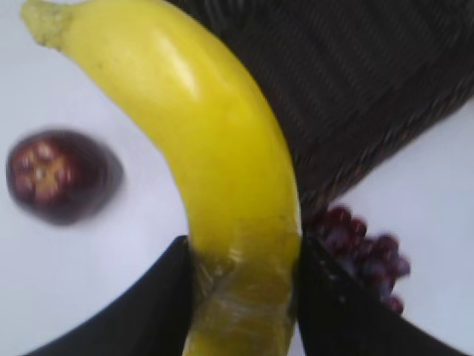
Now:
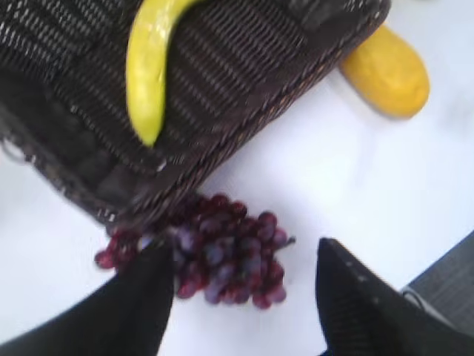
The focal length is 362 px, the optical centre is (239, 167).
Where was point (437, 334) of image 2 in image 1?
on the gripper
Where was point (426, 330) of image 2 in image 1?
on the gripper
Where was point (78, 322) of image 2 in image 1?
on the gripper
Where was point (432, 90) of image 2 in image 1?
out of view
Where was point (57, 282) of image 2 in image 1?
hidden
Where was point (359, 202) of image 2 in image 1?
out of view
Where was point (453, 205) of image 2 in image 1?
out of view
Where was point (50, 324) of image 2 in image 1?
on the gripper
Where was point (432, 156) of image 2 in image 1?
out of view
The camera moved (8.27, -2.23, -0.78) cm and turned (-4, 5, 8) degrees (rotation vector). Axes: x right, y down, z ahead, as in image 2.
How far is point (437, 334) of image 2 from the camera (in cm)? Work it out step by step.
Same point in image 1: it moves with the camera, so can't triangulate
Depth by eye ≈ 6.8 cm
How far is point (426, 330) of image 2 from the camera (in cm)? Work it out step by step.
Same point in image 1: it moves with the camera, so can't triangulate
Depth by eye ≈ 7.0 cm
